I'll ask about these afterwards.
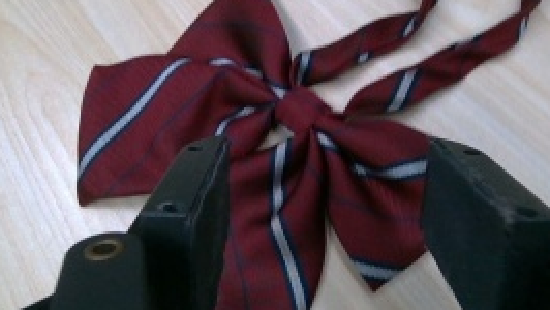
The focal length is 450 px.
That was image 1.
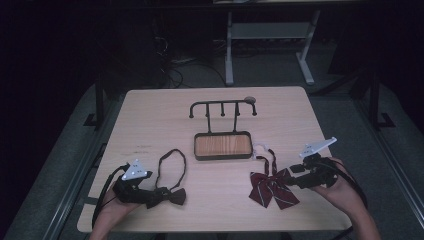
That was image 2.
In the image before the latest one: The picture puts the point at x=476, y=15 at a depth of 0.179 m.
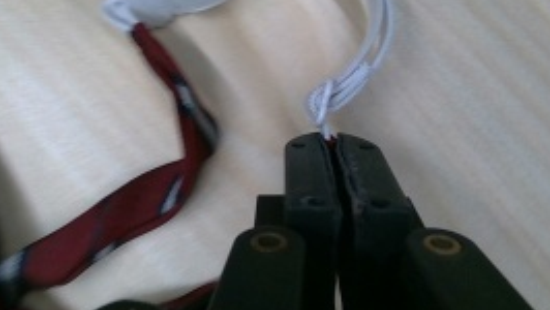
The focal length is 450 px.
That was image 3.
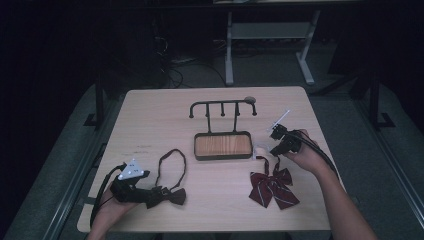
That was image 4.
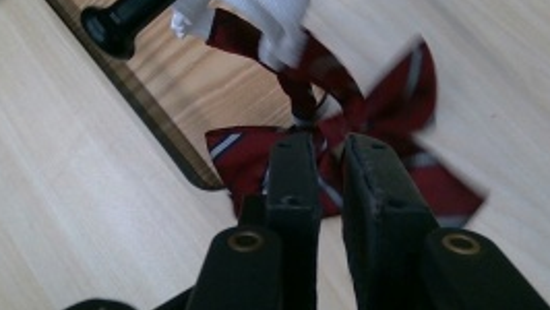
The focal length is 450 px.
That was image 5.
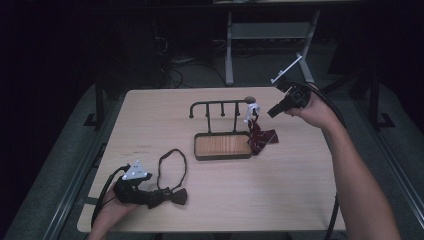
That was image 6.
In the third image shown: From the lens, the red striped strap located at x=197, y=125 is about 0.120 m away.
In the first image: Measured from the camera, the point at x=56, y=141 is 0.192 m away.
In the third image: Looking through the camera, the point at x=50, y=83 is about 0.127 m away.
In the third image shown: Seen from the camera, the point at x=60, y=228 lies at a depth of 0.121 m.
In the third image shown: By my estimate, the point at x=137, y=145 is 0.127 m from the camera.
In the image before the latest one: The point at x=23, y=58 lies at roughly 0.312 m from the camera.
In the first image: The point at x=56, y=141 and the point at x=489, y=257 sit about 0.175 m from each other.
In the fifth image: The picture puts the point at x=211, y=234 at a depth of 0.280 m.
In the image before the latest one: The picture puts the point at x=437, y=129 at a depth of 0.268 m.
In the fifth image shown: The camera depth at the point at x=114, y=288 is 0.284 m.
